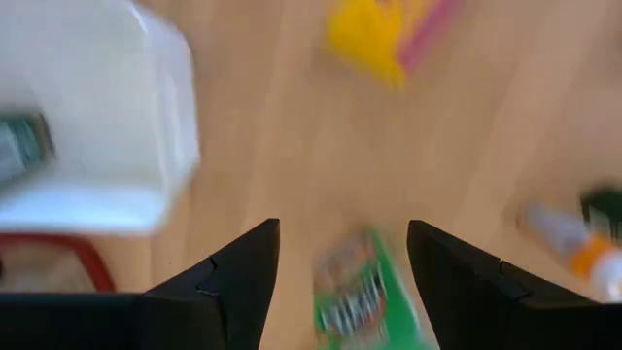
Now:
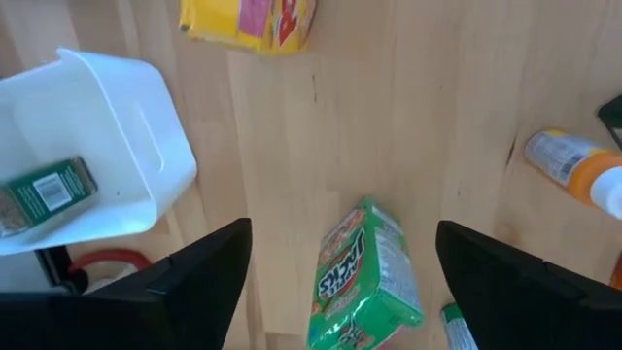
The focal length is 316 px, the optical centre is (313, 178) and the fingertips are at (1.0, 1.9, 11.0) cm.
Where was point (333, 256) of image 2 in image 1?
[339, 286]
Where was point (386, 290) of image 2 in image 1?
[420, 337]
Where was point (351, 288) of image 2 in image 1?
[374, 327]
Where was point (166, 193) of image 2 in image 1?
[176, 181]
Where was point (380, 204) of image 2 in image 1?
[382, 238]
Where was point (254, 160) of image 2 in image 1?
[267, 166]
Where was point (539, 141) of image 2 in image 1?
[534, 210]
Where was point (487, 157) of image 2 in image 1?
[486, 214]
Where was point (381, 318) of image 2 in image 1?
out of view
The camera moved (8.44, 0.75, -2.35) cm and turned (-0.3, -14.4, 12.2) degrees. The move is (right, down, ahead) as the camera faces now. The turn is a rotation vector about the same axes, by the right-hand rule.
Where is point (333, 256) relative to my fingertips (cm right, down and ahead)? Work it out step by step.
Match in image 1: (339, 286)
Lens distortion: small
Corrected for the turn = (339, 286) rotated by (0.3, 14.4, -12.2) degrees = (446, 274)
Disparity in x = 446 - 333 = 113 px
Pixels from centre = 446 - 313 = 133 px
Depth = (focal length * move right - pixels from centre * move ahead) / disparity = (316 * 8.44 - 133 * (-2.35)) / 113 = (2667.04 - (-312.55)) / 113 = 2979.59 / 113 = 26.4 cm
Right of the camera = (x - centre x) * depth / focal length = (333 - 313) * 26.4 / 316 = 1.7 cm
Down from the camera = (y - centre y) * depth / focal length = (256 - 178) * 26.4 / 316 = 6.5 cm
From the fingertips = (right, down, depth) - fingertips = (1.7, 6.5, 26.4) - (1.0, 1.9, 11.0) = (0.7, 4.6, 15.4) cm
Would closing now pinch that exact spot? no
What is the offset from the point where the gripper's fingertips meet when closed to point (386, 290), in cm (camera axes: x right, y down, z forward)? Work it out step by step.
Match in image 1: (420, 337)
Lens distortion: small
Corrected for the turn = (420, 337) rotated by (0.3, 14.4, -12.2) degrees = (556, 319)
Disparity in x = 556 - 386 = 170 px
Pixels from centre = 556 - 313 = 243 px
Depth = (focal length * move right - pixels from centre * move ahead) / disparity = (316 * 8.44 - 243 * (-2.35)) / 170 = (2667.04 - (-571.05)) / 170 = 3238.09 / 170 = 19.0 cm
Right of the camera = (x - centre x) * depth / focal length = (386 - 313) * 19.0 / 316 = 4.4 cm
Down from the camera = (y - centre y) * depth / focal length = (290 - 178) * 19.0 / 316 = 6.7 cm
From the fingertips = (right, down, depth) - fingertips = (4.4, 6.7, 19.0) - (1.0, 1.9, 11.0) = (3.4, 4.8, 8.0) cm
Would closing now pinch that exact spot? no
